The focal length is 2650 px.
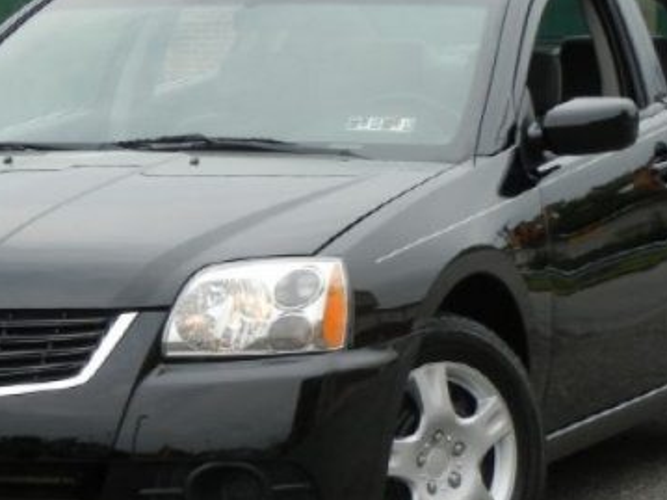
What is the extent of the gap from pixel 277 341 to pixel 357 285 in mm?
232

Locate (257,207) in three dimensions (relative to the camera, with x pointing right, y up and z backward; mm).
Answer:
(-166, 93, -5774)

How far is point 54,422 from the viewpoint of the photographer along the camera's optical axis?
5317mm

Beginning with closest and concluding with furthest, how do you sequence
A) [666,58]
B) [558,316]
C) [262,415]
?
[262,415]
[558,316]
[666,58]

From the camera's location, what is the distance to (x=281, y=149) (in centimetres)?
634

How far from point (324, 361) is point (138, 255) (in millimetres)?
444

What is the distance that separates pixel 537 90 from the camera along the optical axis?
6.79 m

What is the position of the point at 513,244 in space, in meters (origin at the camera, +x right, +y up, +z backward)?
(0.42, 0.01, -6.24)

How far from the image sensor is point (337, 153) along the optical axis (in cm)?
631

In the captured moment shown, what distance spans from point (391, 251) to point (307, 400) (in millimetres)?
467

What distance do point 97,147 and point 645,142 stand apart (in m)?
1.53

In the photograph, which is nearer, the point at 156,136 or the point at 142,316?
the point at 142,316

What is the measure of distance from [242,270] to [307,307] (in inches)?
6.1

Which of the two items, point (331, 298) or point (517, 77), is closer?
point (331, 298)

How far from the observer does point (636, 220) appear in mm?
6898

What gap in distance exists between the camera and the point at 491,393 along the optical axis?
6.03 meters

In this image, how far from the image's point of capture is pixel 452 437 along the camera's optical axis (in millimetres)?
5928

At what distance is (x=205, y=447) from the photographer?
5363 millimetres

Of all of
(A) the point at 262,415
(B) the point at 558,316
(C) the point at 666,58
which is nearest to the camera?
(A) the point at 262,415

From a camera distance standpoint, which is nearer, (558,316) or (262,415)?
(262,415)

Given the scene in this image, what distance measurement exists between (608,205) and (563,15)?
24.1 inches

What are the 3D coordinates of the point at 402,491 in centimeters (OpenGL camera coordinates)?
(15, -53, -584)

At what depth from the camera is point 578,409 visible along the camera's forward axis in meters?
6.68
